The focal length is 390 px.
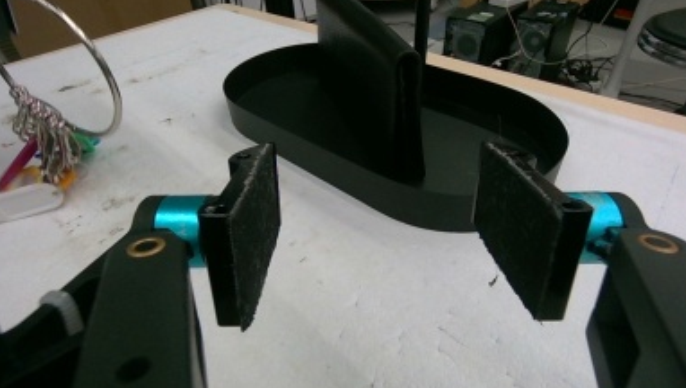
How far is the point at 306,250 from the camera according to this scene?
9.08 inches

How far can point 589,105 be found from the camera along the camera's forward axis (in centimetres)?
37.5

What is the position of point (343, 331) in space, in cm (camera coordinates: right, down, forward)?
(0.0, 6.7, 18.9)

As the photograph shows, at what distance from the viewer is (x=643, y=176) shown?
0.264 metres

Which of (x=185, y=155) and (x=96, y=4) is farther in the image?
(x=96, y=4)

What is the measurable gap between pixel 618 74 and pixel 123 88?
67.60 inches

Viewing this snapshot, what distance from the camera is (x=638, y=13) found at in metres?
1.350

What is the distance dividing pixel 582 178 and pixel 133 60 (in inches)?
20.01

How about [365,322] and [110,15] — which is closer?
[365,322]

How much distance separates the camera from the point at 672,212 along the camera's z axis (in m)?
0.237

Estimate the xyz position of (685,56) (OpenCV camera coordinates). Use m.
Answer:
(0.681, -0.274, 0.766)

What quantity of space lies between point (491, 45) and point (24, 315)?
1609 millimetres

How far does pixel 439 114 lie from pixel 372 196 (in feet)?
0.454

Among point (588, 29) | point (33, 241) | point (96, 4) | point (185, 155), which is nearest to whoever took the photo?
point (33, 241)

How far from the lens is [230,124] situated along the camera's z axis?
35.0cm

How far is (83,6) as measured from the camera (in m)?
1.566

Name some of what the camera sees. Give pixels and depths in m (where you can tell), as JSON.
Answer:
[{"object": "ring", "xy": [101, 114]}, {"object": "tray", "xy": [521, 132], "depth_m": 0.308}]

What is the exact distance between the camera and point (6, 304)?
21.4 centimetres
